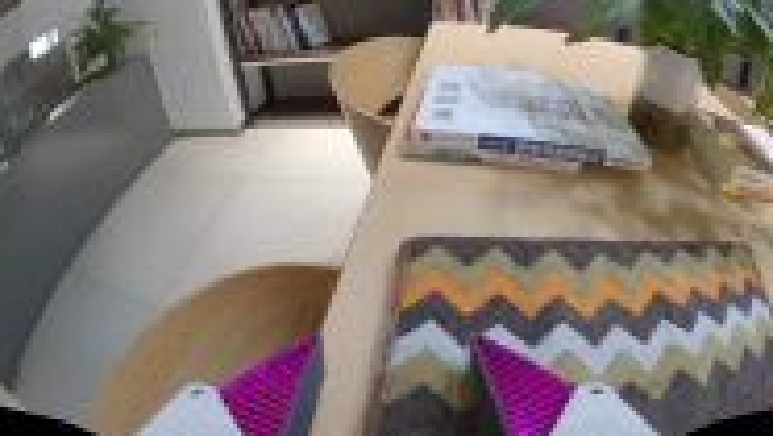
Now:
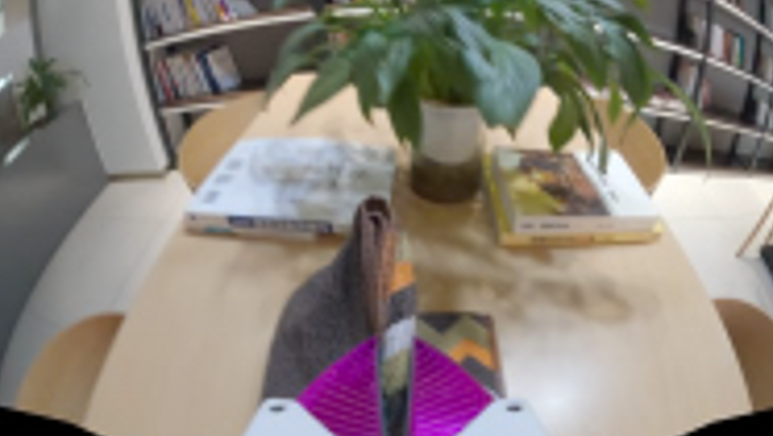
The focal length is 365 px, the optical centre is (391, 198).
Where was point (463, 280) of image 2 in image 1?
[710, 217]
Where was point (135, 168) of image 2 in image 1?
[206, 124]
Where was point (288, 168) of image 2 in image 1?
[522, 96]
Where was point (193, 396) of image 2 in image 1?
hidden
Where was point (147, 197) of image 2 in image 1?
[220, 154]
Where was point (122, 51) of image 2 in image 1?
[201, 0]
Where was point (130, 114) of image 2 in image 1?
[207, 66]
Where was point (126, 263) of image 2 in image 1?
[199, 221]
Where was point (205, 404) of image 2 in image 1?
hidden
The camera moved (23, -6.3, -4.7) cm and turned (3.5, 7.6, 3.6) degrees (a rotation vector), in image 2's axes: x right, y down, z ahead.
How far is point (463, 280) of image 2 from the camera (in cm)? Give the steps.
Same point in image 1: (710, 217)
Lens distortion: too large to triangulate
Depth: about 35.9 cm
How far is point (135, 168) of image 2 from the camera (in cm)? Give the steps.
Same point in image 1: (206, 124)
Lens distortion: too large to triangulate
Depth: about 189.4 cm
